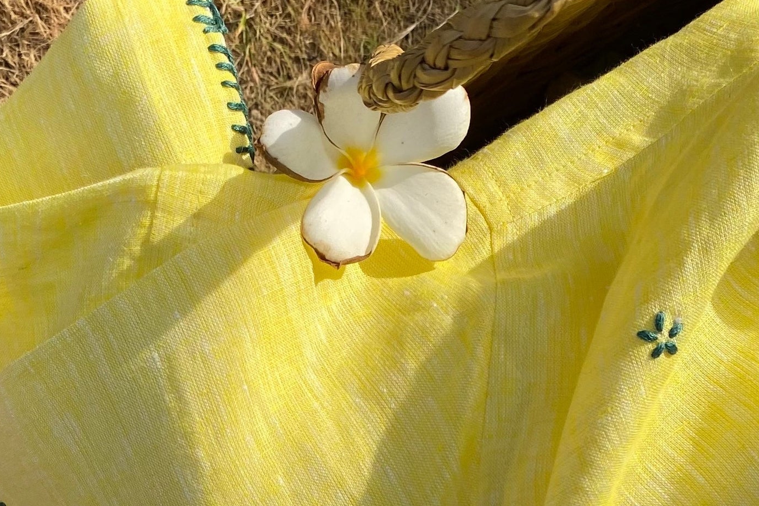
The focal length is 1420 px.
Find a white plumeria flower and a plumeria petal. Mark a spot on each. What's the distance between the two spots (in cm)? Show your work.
White plumeria flower: at (372, 168), depth ≈ 47.8 cm
Plumeria petal: at (424, 209), depth ≈ 47.3 cm
Offset across the image ≈ 2.2 cm
Depth offset = 47.8 - 47.3 = 0.5 cm
Distance = √(offset across the image² + depth offset²) = √(2.2² + 0.5²) = 2.3 cm
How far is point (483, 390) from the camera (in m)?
0.51
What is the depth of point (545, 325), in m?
0.51
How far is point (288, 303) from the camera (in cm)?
50.2
